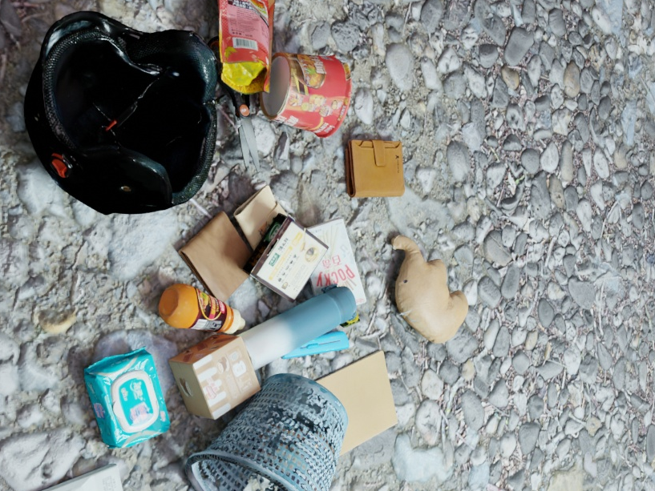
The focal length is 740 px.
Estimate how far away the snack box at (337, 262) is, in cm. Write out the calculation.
Edge pixels: (333, 219), (358, 306)
True size across the line of sight ≈ 15.6 cm
Size in pixels = √((358 - 333)² + (306 - 219)²) = 91 px
Depth = focal length × true size / size in pixels = 740 × 15.6 / 91 = 126.9 cm
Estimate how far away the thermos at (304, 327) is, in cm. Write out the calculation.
Edge pixels: (248, 351), (355, 297)
True size across the line of sight ≈ 19.5 cm
Size in pixels = √((355 - 248)² + (351 - 297)²) = 120 px
Depth = focal length × true size / size in pixels = 740 × 19.5 / 120 = 120.2 cm
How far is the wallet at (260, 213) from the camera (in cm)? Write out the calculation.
Edge pixels: (243, 233), (278, 202)
True size across the line of sight ≈ 7.7 cm
Size in pixels = √((278 - 243)² + (233 - 202)²) = 47 px
Depth = focal length × true size / size in pixels = 740 × 7.7 / 47 = 121.2 cm
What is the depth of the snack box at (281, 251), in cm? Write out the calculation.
Edge pixels: (304, 228), (266, 286)
True size across the line of sight ≈ 11.3 cm
Size in pixels = √((304 - 266)² + (286 - 228)²) = 69 px
Depth = focal length × true size / size in pixels = 740 × 11.3 / 69 = 121.2 cm
